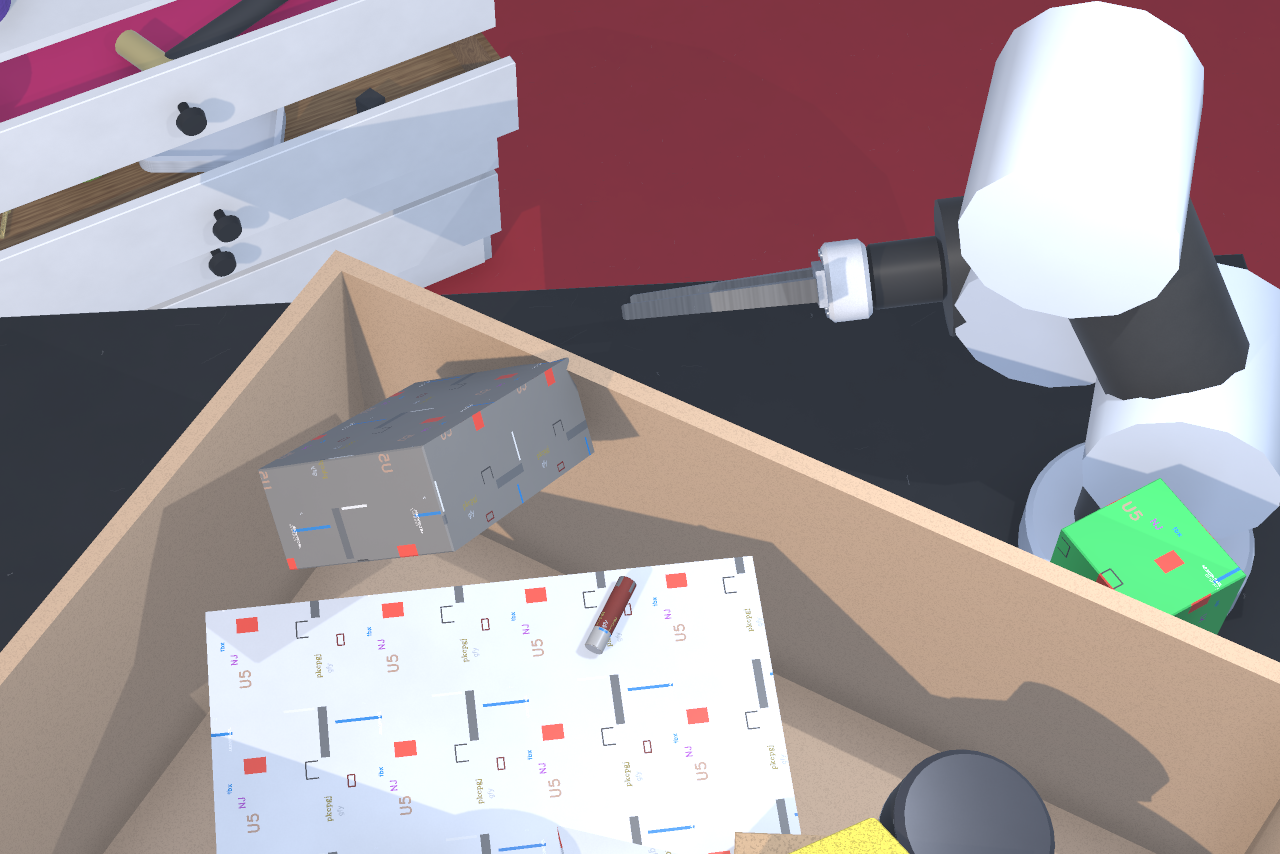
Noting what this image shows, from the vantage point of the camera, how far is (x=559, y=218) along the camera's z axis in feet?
7.74

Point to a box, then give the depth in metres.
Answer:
(427, 466), 0.957 metres

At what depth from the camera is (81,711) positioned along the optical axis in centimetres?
104.9

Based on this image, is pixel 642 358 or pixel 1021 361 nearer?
pixel 1021 361

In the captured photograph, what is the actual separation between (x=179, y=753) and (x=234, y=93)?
815 mm

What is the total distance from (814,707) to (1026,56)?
1.376 feet

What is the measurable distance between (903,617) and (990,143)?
10.73 inches

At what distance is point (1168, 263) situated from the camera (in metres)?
0.97

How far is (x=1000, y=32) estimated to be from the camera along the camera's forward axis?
2557mm

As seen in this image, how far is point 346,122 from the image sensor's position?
6.129 ft

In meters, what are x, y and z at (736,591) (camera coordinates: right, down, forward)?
(0.053, 0.090, 1.082)

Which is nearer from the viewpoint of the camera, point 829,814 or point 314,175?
point 829,814

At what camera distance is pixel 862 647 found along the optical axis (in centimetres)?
114.3

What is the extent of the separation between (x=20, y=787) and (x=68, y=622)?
3.78 inches

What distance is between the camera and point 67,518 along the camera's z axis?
1.28 metres

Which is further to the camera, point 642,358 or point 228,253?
point 228,253

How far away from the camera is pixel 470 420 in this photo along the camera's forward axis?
0.99 m

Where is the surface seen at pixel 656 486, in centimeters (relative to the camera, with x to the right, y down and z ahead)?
(0.9, 3.4, 112.4)
